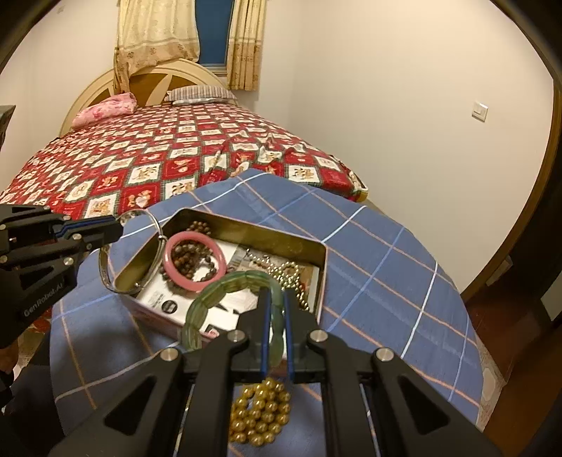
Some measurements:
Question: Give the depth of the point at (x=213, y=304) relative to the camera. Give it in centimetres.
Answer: Around 13 centimetres.

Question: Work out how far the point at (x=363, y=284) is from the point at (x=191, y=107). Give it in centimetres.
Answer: Around 173 centimetres.

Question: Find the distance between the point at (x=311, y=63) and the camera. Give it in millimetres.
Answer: Around 1590 millimetres.

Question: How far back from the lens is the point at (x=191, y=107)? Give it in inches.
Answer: Around 54 inches.

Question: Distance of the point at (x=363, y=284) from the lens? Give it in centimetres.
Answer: Around 27 centimetres.

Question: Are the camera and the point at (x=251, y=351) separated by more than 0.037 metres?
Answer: Yes.

